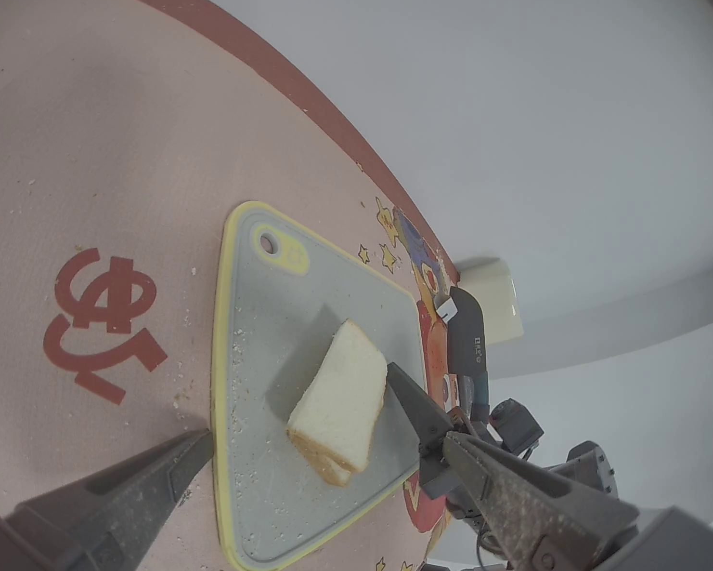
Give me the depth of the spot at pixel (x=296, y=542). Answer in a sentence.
The z-distance from the camera to the spot at pixel (x=296, y=542) is 8.8cm.

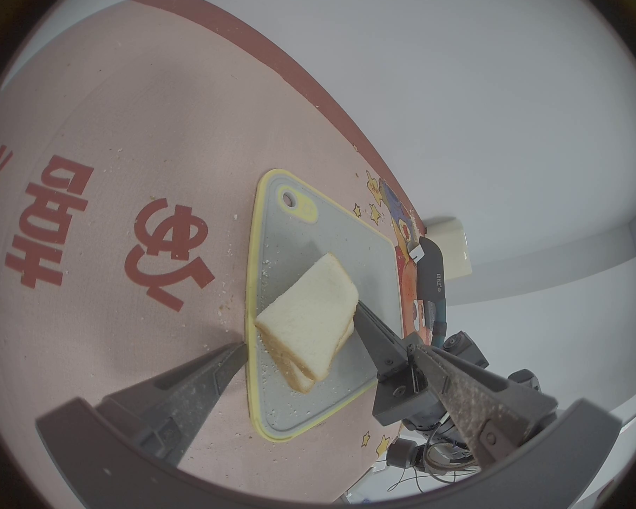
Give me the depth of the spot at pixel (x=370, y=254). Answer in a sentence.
The z-distance from the camera to the spot at pixel (x=370, y=254) is 22.9cm.

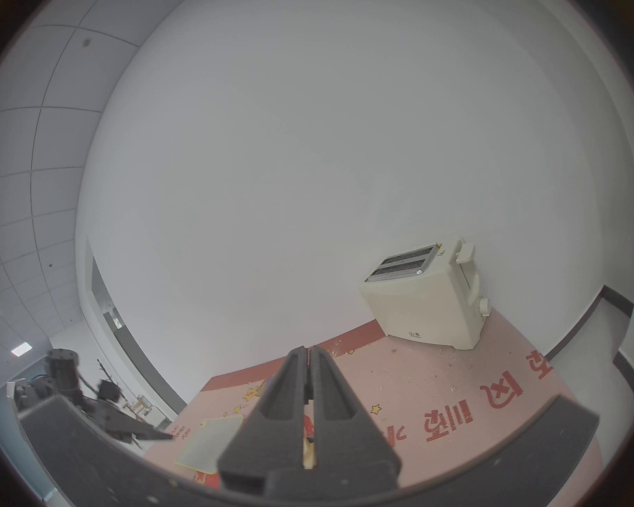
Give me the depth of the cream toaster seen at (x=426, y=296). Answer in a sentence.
The z-distance from the camera to the cream toaster seen at (x=426, y=296) is 25.1cm.

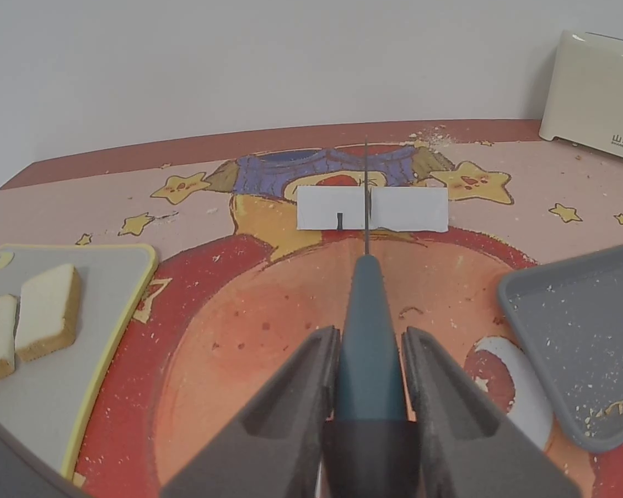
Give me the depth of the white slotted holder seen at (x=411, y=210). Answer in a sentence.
The z-distance from the camera to the white slotted holder seen at (x=411, y=210) is 19.2cm.

